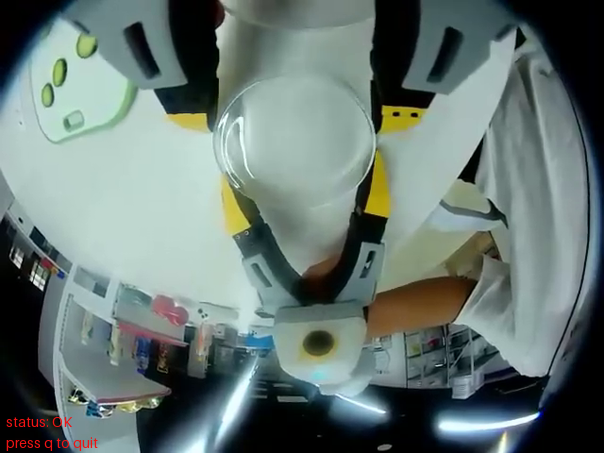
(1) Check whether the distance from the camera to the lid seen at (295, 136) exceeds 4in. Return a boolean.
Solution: True
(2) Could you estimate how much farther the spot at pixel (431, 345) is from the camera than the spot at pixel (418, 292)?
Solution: The gap is 113in.
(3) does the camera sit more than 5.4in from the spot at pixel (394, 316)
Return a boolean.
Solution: True
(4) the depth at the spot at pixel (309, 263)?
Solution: The depth is 11in.
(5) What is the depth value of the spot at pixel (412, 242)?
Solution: Depth: 70in.
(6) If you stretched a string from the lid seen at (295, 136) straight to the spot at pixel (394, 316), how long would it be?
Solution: About 10in apart.
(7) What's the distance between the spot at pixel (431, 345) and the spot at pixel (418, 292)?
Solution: I'd say 196in.
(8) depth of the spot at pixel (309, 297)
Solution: It's 7in away.
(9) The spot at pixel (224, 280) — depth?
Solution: About 14in from the camera.
